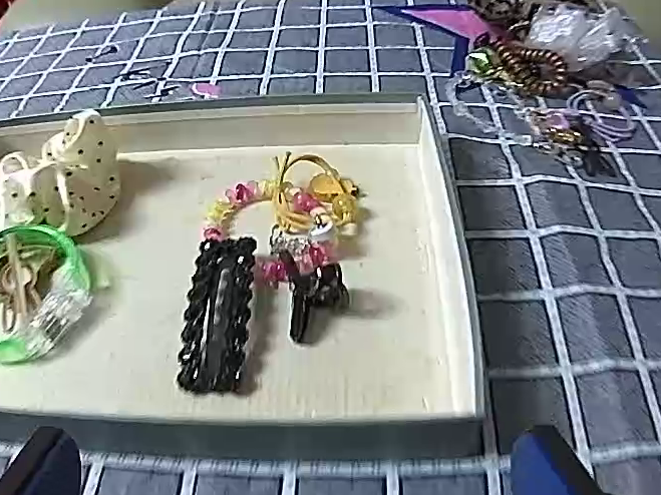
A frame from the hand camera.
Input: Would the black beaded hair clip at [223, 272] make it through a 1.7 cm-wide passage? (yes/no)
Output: no
